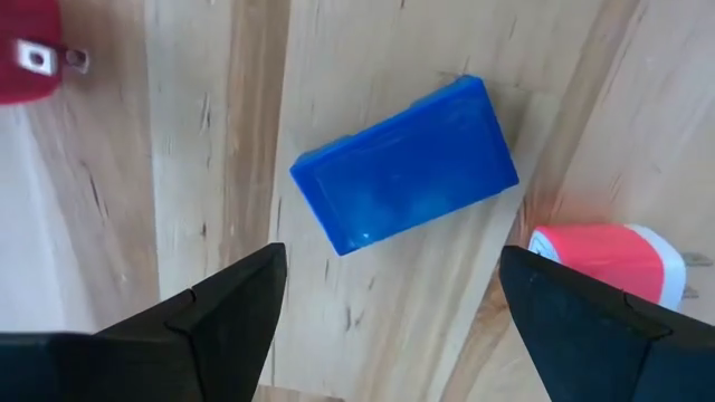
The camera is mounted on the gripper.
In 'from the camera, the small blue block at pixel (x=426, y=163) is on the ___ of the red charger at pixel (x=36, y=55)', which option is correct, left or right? Right
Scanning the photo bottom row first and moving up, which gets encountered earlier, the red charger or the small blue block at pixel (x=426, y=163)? The small blue block
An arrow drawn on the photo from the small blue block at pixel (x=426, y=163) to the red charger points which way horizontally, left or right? Left
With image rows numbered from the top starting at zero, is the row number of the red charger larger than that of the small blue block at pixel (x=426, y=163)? No
